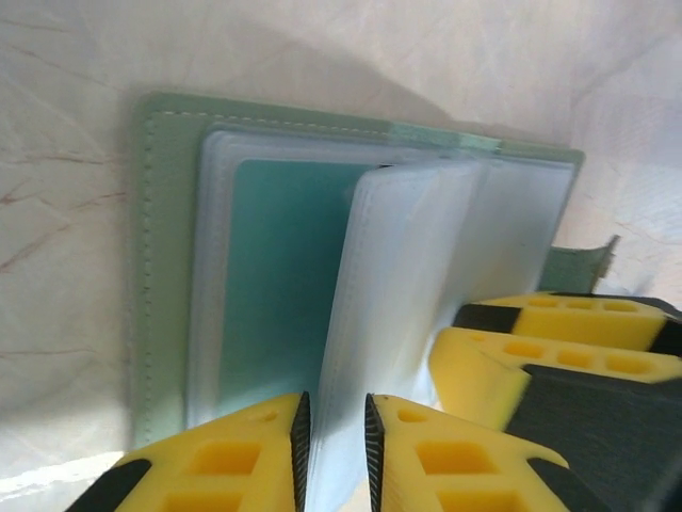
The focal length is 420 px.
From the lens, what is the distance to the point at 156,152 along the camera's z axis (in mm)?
76

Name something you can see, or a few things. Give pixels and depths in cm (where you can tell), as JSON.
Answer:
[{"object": "raised clear plastic sleeve leaf", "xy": [395, 287]}, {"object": "teal-green plastic credit card", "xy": [278, 287], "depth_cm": 10.0}, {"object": "pale marbled bench", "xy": [64, 96], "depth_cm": 6.5}, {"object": "sage-green folding card holder", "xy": [161, 277], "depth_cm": 8.5}]

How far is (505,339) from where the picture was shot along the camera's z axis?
4.74 inches

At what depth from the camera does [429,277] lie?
0.127 metres

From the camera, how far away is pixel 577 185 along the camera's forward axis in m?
0.176

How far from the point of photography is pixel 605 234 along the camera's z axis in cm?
21.8

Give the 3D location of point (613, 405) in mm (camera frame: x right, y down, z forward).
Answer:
(61, 32, 90)

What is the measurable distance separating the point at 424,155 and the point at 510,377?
0.061 m

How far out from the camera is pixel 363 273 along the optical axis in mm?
101

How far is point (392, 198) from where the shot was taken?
0.098 m

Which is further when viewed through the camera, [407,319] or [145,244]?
[407,319]

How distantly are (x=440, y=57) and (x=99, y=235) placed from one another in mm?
90

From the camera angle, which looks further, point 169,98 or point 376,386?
point 376,386

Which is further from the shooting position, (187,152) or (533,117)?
(533,117)

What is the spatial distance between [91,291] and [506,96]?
12.3 centimetres

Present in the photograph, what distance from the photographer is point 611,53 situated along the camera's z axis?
152 millimetres

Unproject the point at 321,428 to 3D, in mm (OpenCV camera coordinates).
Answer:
(-4, 46, 113)

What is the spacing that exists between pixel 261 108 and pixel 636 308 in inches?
5.28
